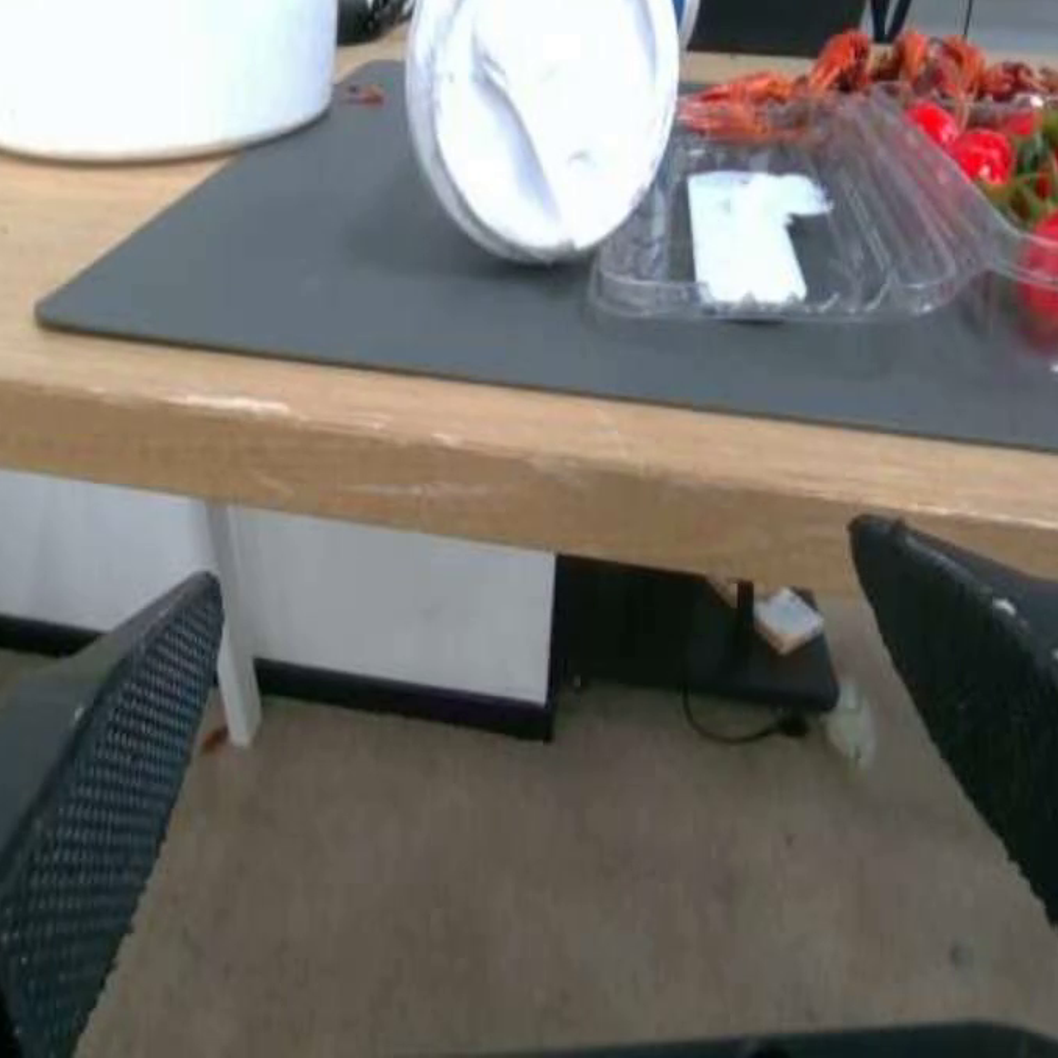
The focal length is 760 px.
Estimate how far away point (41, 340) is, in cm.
22.7
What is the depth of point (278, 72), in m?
0.371
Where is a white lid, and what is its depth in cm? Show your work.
Location: (543, 53)
Edge pixels: (408, 97), (674, 97)
Span in pixels = 674 − 408 = 266 px
True span ≈ 8.4 cm
Distance = focal length × true span / span in pixels = 760 × 8.4 / 266 = 24.0 cm
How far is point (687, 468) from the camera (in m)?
0.183
